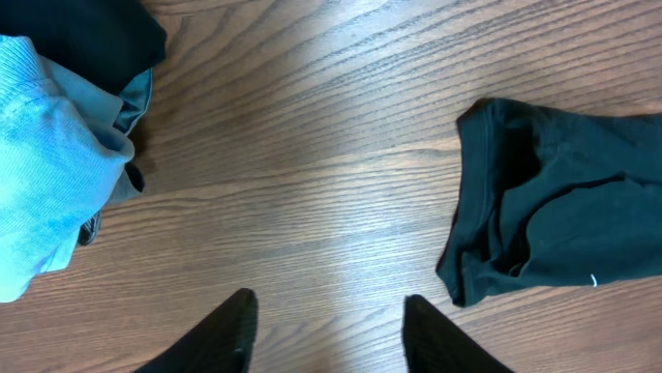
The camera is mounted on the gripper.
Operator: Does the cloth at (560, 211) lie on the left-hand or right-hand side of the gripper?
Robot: right
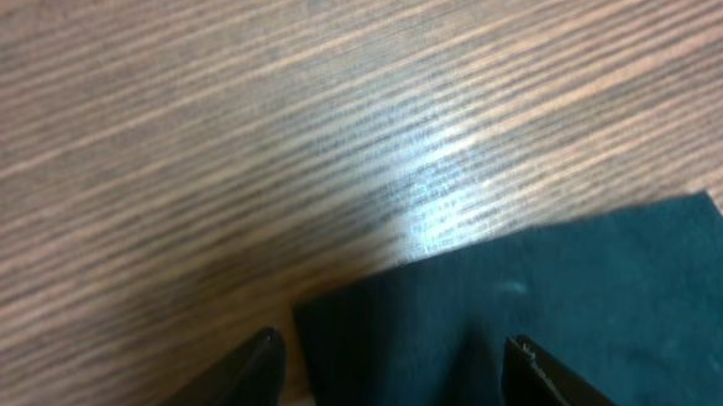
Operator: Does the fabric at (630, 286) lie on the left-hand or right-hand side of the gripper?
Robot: right
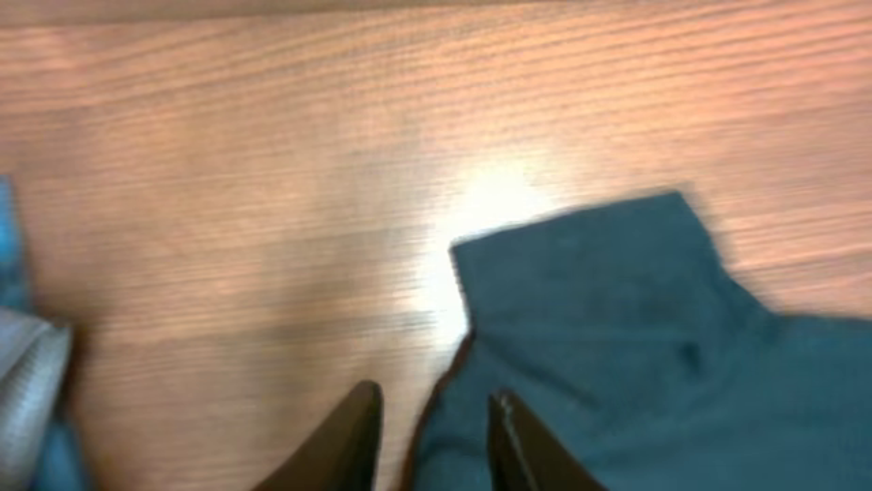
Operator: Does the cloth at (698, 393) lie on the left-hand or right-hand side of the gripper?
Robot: right
